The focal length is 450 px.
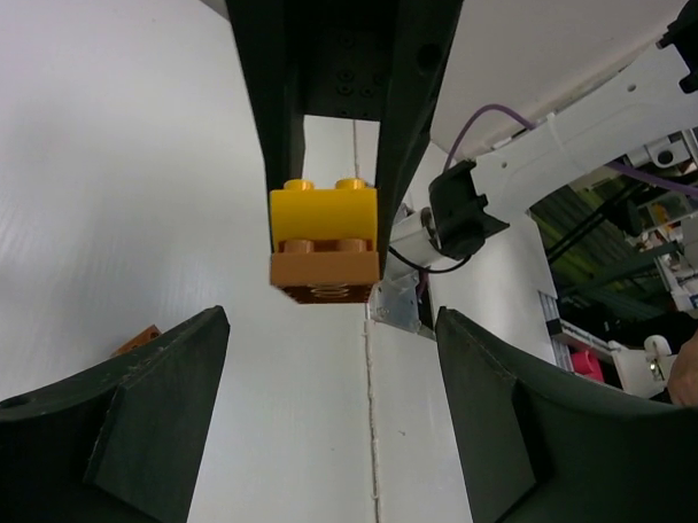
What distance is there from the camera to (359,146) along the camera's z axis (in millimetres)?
642

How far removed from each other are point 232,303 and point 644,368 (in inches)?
38.49

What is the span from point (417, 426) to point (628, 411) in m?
0.462

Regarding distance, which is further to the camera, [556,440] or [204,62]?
[204,62]

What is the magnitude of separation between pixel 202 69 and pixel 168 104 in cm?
7.9

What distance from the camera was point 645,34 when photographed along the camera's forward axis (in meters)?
0.648

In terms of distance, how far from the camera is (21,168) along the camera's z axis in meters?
0.315

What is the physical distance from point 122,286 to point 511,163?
1.184ft

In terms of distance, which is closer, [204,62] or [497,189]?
[497,189]

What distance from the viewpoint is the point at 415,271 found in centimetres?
57.6

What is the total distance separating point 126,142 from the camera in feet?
1.258

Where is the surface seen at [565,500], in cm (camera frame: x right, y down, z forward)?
(3.2, 3.5, 6.6)

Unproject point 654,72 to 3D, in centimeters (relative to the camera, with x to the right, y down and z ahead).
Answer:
(23.9, -14.8, 34.8)

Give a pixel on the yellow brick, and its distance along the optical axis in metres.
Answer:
[323, 213], 0.136 metres

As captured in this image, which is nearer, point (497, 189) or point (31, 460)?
point (31, 460)

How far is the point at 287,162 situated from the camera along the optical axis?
16.5 cm

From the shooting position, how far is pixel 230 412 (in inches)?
13.91

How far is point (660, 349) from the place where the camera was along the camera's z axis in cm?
98.1
